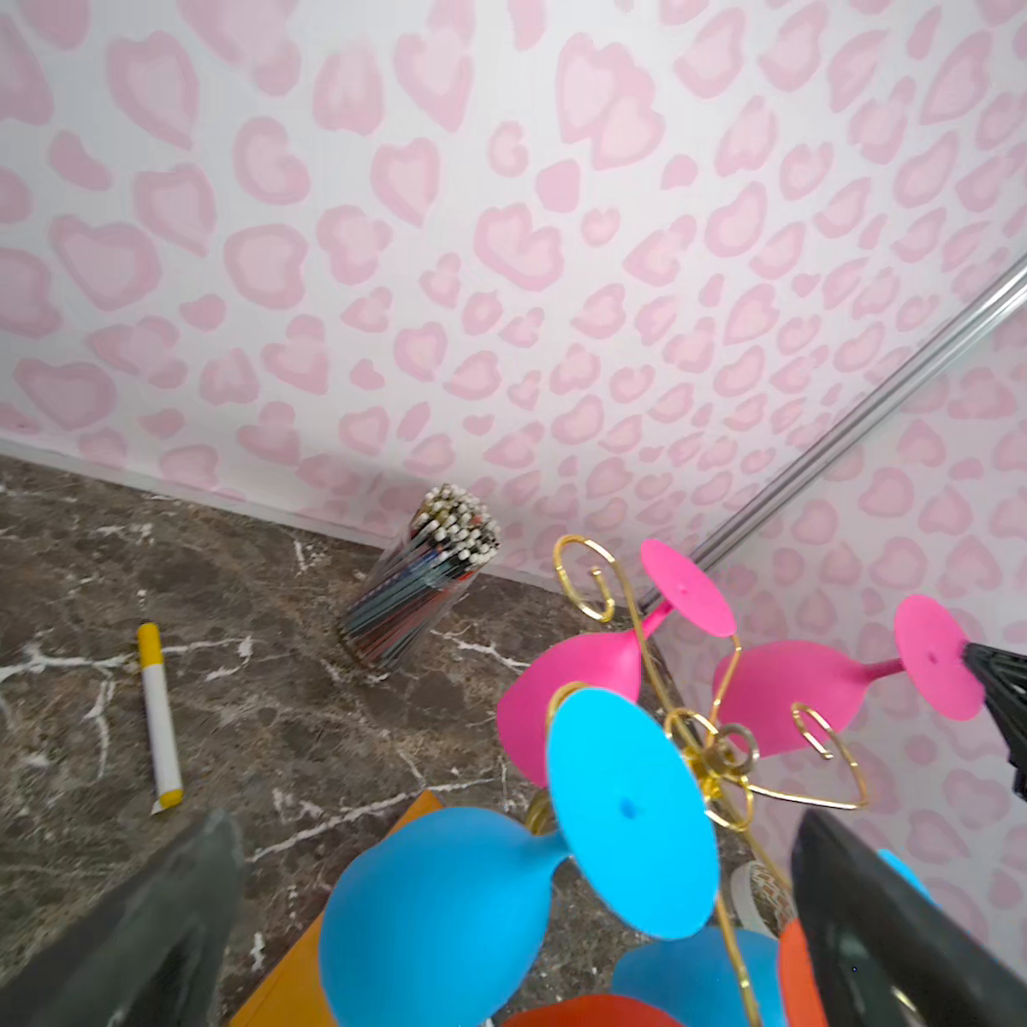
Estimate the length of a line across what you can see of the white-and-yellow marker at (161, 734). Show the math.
Real span ≈ 13.8 cm
Opposite edges: (152, 623), (168, 808)
Apparent span = √((168 − 152)² + (808 − 623)²) = 186 px
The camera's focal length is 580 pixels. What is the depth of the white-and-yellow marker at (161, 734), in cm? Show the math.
Distance from the camera = focal length × real span / apparent span = 580 × 13.8 / 186 = 43.0 cm
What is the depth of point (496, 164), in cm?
50.1
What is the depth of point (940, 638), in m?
0.373
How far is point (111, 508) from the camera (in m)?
0.535
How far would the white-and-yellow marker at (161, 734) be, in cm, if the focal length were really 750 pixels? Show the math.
Distance from the camera = focal length × real span / apparent span = 750 × 13.8 / 186 = 55.6 cm
